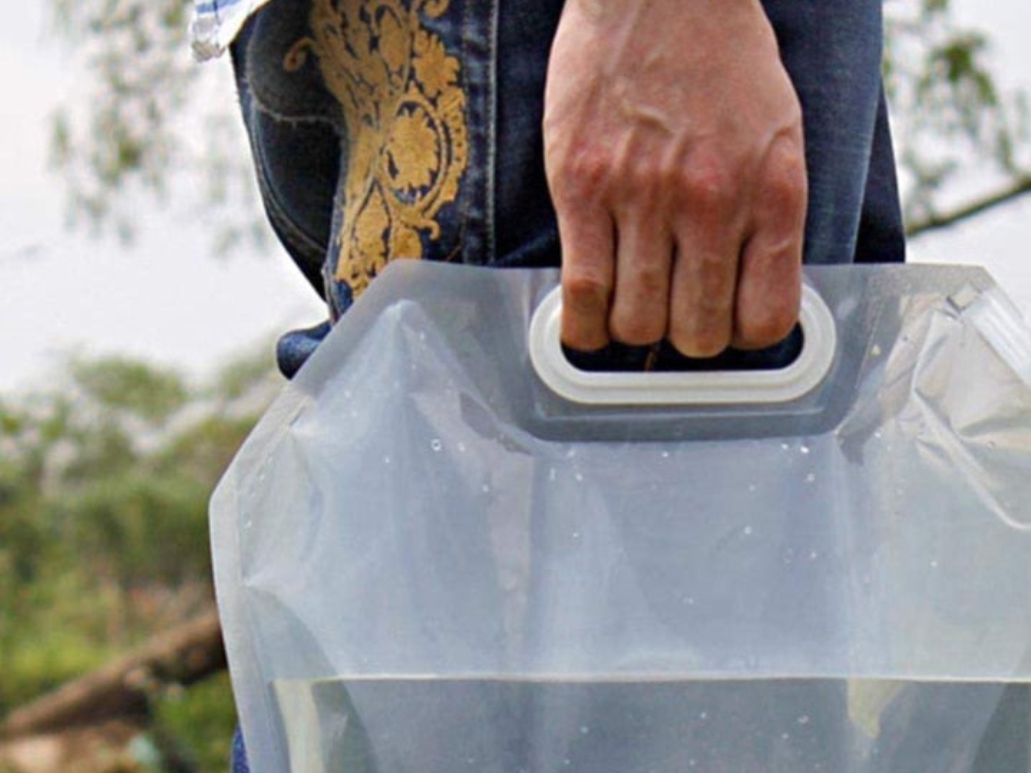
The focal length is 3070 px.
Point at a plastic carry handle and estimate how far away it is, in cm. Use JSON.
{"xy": [683, 382], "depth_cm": 102.0}
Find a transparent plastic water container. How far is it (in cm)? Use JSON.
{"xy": [687, 732], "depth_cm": 103.8}
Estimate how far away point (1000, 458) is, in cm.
104.4
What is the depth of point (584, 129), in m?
0.970
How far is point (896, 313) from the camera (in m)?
1.048
